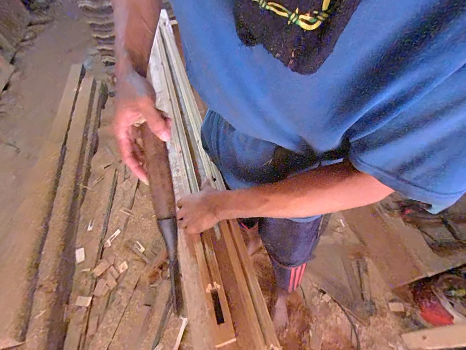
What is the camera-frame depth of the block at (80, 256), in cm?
122.1
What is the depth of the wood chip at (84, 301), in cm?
108.2
